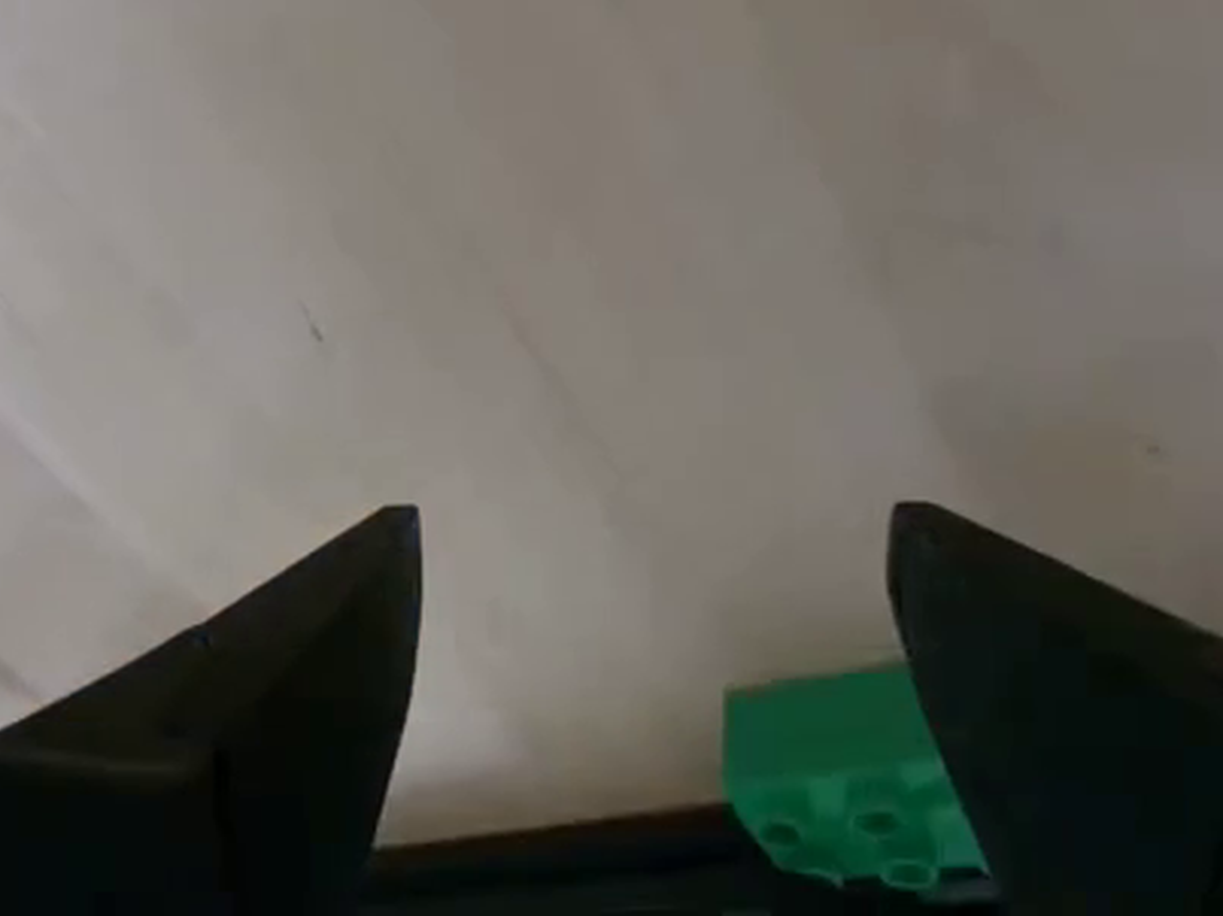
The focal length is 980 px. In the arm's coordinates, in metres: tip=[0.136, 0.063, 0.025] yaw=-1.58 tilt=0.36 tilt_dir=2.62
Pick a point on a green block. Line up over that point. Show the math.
Green block: at (833, 765)
Going straight down, the gripper lands at: (674, 378)
Offset right in the image ≈ 0.031 m
Offset up in the image ≈ -0.059 m
Image right, in the arm's axes = (cos(yaw), sin(yaw)) = (cos(-1.58), sin(-1.58)) = (-0.009, -1.000)
Image up, in the arm's axes = (-sin(yaw), cos(yaw)) = (1.000, -0.009)
Move = offset right × image right + offset up × image up = 0.031 × (-0.009, -1.000) + (-0.059) × (1.000, -0.009) = (-0.059, -0.030) m
Target = tip + move = (0.136, 0.063) + (-0.059, -0.030) = (0.077, 0.033) m
Distance to move = √((-0.059)² + (-0.030)²) = 0.066 m
Lined up before the move (within 0.02 m)? 0.066 ≥ 0.02, so no
